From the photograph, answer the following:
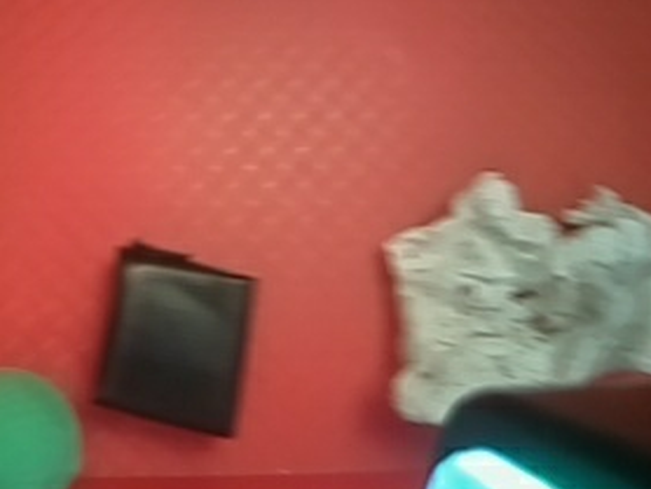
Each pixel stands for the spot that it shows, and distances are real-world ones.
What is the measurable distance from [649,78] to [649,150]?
0.090 ft

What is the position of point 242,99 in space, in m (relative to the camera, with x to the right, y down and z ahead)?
(-0.027, -0.050, 0.266)

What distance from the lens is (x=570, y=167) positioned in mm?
291

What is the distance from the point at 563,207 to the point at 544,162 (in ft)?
0.054

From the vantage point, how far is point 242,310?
23.3cm

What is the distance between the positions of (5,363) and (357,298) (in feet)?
0.385

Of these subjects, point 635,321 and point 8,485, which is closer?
point 8,485

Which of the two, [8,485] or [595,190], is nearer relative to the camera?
[8,485]

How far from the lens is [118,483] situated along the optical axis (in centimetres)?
23.8

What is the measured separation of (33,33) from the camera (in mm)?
251

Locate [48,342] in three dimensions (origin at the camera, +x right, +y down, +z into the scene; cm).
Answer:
(-8.8, 3.3, 24.0)

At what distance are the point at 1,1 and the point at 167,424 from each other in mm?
155

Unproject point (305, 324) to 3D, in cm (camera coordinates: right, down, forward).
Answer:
(-0.6, 2.6, 26.2)

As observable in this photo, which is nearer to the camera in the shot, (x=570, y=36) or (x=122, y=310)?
(x=122, y=310)

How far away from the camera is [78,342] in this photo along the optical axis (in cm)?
24.3

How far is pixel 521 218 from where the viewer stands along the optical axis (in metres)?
0.272

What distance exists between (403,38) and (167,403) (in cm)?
15.2

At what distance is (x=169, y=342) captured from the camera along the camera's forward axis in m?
0.227

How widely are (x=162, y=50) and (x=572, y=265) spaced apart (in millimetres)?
154

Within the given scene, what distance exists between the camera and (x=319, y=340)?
10.32 inches

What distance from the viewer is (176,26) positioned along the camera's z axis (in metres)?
0.264
